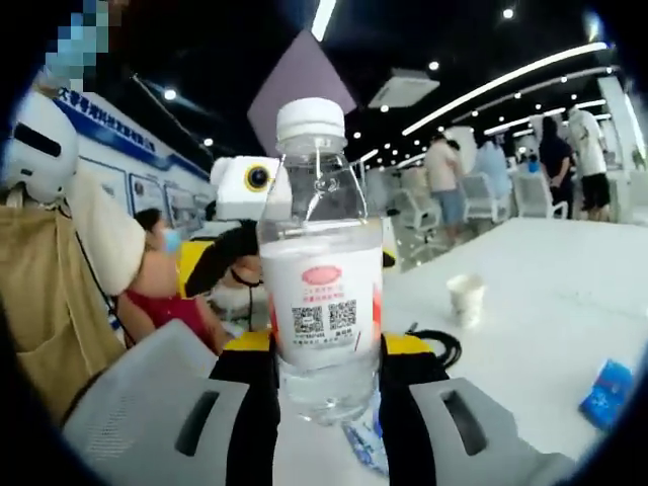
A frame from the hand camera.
Looking through the camera, the spot at pixel [270, 230] is about 3 inches away.
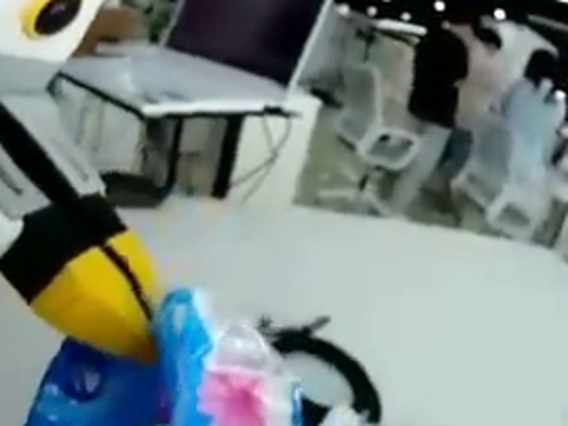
Looking through the camera, the spot at pixel [296, 167] is about 85 inches away.
